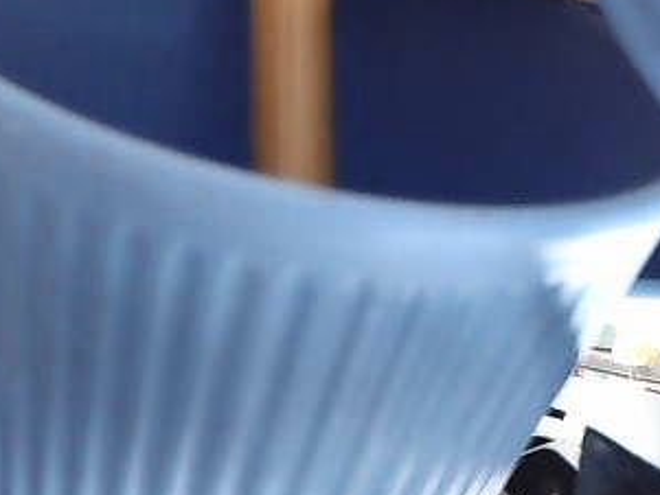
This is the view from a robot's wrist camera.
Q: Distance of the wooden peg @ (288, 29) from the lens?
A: 4.5in.
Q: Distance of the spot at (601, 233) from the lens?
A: 2.9in.
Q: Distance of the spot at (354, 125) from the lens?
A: 5.8in.
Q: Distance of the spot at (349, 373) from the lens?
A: 2.9in.
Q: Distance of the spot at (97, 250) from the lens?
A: 2.7in.
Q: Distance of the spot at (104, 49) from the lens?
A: 5.1in.
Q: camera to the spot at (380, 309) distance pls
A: 2.8in.
